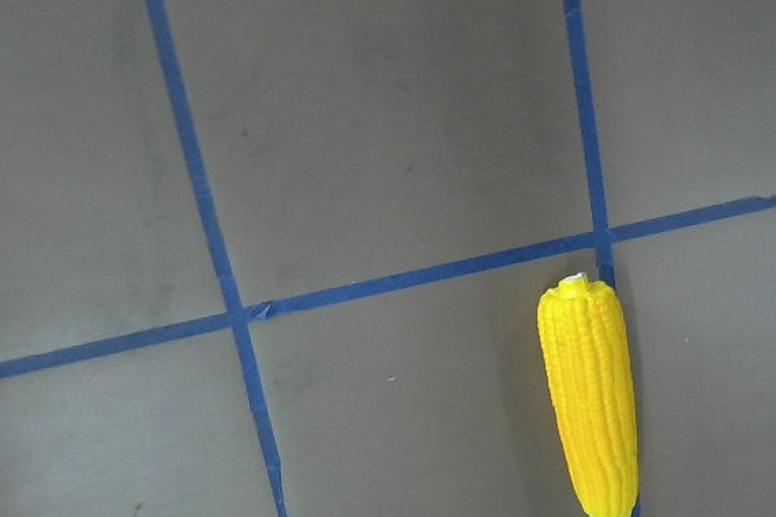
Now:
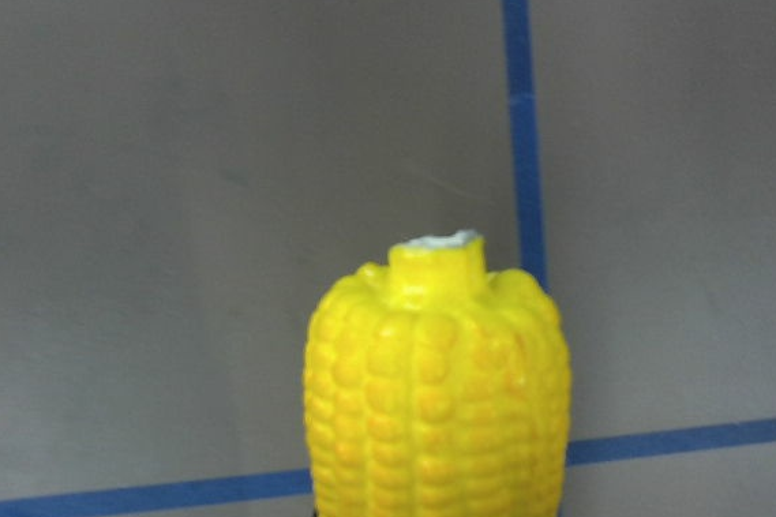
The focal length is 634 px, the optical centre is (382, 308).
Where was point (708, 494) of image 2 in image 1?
[708, 251]
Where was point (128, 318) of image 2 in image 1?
[347, 180]
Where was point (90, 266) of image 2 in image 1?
[323, 151]
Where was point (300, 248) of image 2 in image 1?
[443, 125]
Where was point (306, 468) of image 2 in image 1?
[458, 260]
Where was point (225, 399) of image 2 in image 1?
[407, 223]
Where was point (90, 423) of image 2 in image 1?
[331, 247]
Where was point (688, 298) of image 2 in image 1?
[685, 126]
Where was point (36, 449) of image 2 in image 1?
[302, 266]
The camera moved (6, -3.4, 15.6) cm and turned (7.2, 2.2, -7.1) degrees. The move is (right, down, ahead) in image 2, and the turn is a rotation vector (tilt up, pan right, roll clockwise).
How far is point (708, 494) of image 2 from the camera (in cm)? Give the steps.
In image 1: (708, 251)
Lens distortion: small
With the camera's turn undone = (708, 251) rotated by (-7.2, -2.2, 7.1) degrees = (678, 369)
Shift in y = 369 - 494 = -125 px
Pixels from centre = 369 - 308 = 61 px
Depth = (focal length * move down - pixels from centre * move ahead) / shift = (634 * (-3.4) - 61 * 15.6) / (-125) = (-2155.6 - 951.6) / (-125) = -3107.2 / (-125) = 24.9 cm
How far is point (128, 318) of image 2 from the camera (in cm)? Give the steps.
In image 1: (347, 180)
Lens distortion: small
With the camera's turn undone = (347, 180) rotated by (-7.2, -2.2, 7.1) degrees = (334, 256)
Shift in x = 334 - 128 = 206 px
Pixels from centre = 334 - 382 = -48 px
Depth = (focal length * move right - pixels from centre * move ahead) / shift = (634 * 6 - (-48) * 15.6) / 206 = (3804 - (-748.8)) / 206 = 4552.8 / 206 = 22.1 cm
